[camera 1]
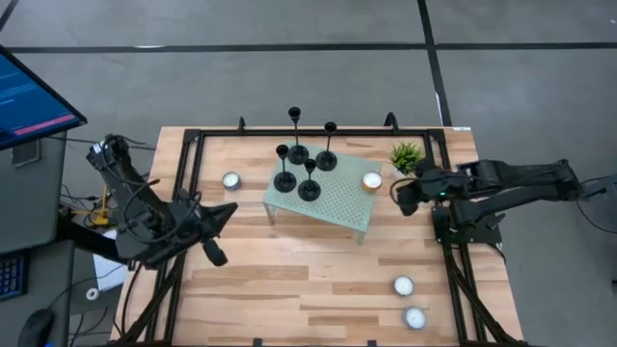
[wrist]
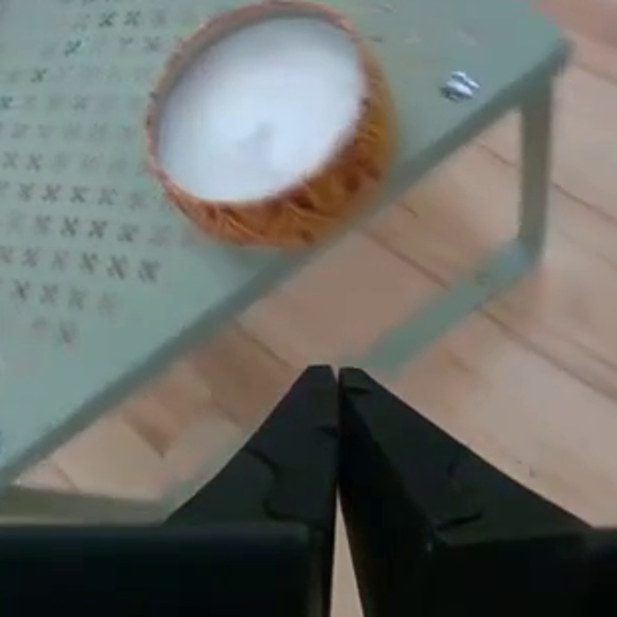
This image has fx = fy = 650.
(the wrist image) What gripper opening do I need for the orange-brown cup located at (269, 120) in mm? 65 mm
